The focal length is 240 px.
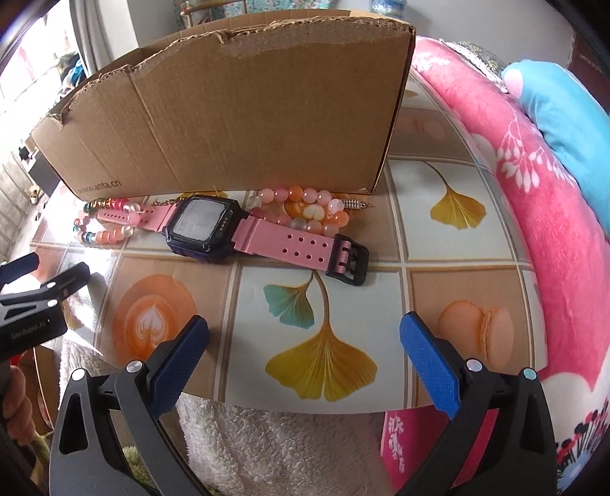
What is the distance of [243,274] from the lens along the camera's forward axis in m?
0.133

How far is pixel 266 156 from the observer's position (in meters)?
0.133

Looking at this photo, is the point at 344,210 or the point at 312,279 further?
the point at 344,210

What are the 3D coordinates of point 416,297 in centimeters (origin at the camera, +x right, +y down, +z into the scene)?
(6.6, 2.6, 12.3)

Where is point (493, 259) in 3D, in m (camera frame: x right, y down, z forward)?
(0.136, 0.006, 0.127)

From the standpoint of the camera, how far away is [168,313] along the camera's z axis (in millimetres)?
121

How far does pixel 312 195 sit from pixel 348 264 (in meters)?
0.055

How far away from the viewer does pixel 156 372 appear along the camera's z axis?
2.45 inches

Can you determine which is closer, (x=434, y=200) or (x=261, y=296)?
(x=261, y=296)

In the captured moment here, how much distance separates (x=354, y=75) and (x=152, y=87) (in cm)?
10.3

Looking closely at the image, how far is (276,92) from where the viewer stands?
0.306 feet

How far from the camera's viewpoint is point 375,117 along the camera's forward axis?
0.103m

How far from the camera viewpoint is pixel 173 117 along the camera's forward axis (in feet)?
0.332

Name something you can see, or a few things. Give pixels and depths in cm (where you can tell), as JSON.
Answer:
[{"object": "pink floral blanket", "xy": [533, 229]}, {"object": "orange-and-pink bead bracelet", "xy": [305, 198]}, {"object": "pink-strapped watch", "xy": [202, 225], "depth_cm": 12.9}]

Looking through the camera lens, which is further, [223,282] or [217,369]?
[223,282]

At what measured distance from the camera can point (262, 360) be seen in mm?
110

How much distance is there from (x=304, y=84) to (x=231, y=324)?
0.128 m

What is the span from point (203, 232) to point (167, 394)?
9.1cm
